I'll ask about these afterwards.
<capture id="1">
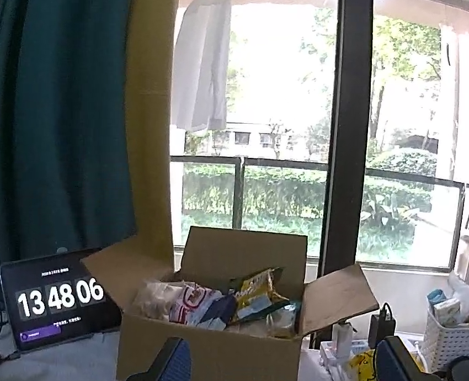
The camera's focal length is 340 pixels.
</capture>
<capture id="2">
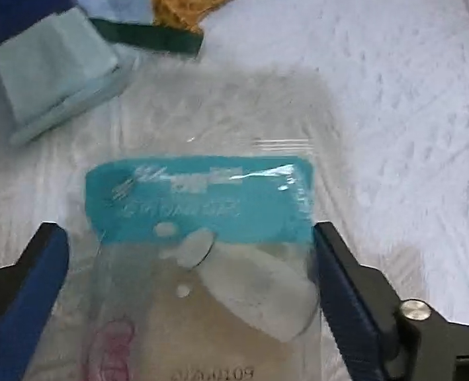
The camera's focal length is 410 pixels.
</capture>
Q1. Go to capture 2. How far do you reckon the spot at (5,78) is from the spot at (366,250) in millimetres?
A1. around 160 millimetres

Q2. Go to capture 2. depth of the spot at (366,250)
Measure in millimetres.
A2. around 141 millimetres

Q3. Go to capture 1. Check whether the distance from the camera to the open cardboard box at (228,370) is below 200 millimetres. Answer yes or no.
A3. no

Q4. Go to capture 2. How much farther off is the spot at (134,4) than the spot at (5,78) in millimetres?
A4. around 27 millimetres

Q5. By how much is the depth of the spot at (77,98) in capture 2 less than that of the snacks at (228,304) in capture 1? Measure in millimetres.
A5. 364 millimetres

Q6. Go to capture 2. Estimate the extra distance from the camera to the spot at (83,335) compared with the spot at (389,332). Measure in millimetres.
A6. around 42 millimetres

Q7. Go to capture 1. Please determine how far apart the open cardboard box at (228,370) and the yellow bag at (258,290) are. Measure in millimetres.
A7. around 160 millimetres

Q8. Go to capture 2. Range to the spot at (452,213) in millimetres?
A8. around 150 millimetres

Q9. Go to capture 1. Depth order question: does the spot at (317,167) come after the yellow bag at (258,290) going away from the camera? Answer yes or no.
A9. yes

